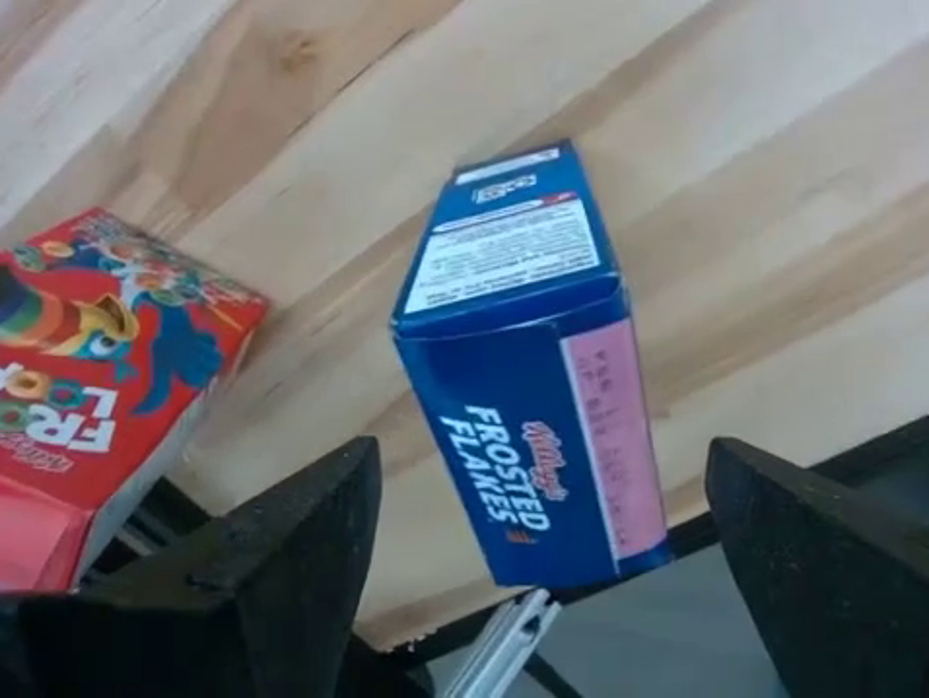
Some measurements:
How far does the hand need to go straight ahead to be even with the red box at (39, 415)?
42 mm.
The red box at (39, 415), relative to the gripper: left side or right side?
Left.
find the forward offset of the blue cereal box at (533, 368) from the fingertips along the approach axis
10 mm.
